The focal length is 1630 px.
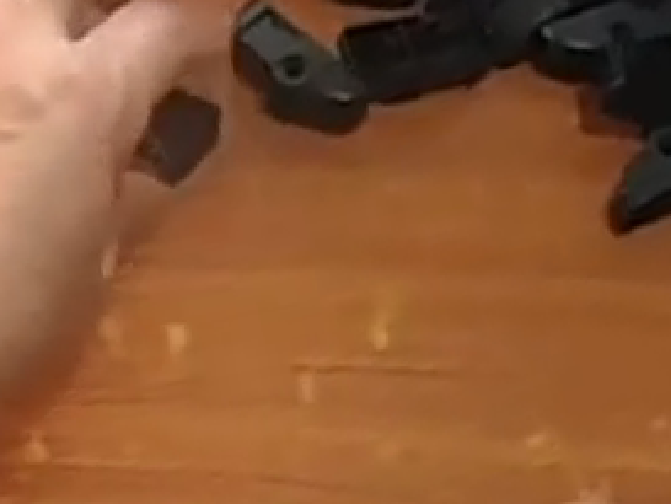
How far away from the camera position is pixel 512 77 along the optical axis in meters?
0.500

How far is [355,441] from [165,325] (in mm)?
61

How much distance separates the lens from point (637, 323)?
0.466 metres

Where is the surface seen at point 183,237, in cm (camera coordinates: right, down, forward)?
(-4.3, -0.4, 46.3)

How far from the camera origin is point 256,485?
1.413 ft

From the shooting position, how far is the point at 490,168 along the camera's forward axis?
1.584 ft

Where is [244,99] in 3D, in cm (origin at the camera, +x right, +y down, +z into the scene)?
(-2.7, -4.5, 48.7)

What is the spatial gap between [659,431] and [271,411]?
105 millimetres

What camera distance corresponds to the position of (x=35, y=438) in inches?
17.01

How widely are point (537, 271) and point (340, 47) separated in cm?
8.6

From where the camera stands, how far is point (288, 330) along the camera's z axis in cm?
45.2

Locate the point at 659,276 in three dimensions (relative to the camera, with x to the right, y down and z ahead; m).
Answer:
(0.091, 0.007, 0.474)

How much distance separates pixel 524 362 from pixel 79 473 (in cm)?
12.6

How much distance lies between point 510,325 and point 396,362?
0.111 feet

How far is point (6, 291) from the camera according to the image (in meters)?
0.368

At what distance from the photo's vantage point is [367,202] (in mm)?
472

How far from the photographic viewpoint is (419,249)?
1.531 ft

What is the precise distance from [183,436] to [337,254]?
70 mm
